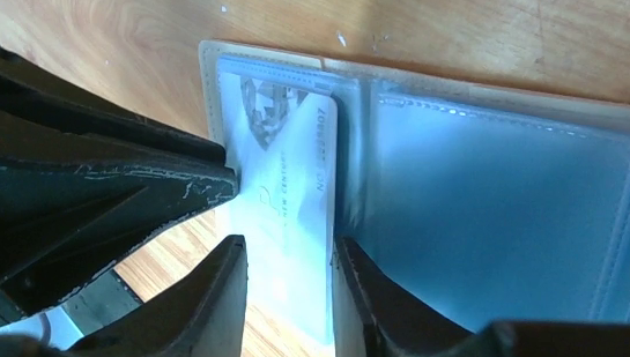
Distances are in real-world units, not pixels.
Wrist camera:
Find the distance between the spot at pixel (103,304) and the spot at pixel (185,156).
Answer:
Best guess: 23.6 centimetres.
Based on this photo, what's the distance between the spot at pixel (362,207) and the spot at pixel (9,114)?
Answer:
9.6 centimetres or so.
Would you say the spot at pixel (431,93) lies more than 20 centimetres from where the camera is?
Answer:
no
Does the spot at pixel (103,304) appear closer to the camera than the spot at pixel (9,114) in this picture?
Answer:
no
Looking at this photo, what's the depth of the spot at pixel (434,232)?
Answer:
About 13.2 centimetres from the camera.
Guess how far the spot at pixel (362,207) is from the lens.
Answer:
Depth: 14.5 centimetres.
